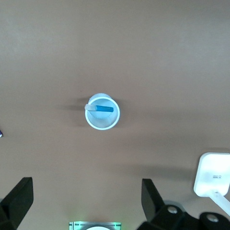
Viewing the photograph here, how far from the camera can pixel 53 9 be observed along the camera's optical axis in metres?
0.496

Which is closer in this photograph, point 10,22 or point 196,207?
point 10,22

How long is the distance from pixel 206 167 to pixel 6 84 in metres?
0.706

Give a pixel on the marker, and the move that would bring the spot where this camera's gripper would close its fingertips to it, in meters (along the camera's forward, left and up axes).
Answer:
(102,108), offset (0.402, 0.015, 0.080)

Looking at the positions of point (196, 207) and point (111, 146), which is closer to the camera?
point (111, 146)

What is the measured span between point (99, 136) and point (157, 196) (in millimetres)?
487

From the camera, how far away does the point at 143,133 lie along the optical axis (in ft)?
2.021

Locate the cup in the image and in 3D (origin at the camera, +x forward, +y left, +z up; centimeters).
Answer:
[102,127], at (51.0, 3.4, -3.4)

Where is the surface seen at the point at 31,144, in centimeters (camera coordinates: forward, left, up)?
(58.3, 27.0, -9.6)

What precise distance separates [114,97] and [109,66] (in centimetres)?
9.6

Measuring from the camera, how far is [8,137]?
56.9 centimetres

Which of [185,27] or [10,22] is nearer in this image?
[10,22]

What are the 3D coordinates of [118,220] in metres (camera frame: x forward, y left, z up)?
(0.693, -0.011, -0.397)

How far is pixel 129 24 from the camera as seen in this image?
0.528 meters

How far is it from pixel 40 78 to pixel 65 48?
11.6 centimetres

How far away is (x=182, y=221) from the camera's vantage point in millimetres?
100

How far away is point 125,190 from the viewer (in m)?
0.663

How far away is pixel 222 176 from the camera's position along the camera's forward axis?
67.5 cm

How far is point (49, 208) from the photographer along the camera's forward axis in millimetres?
650
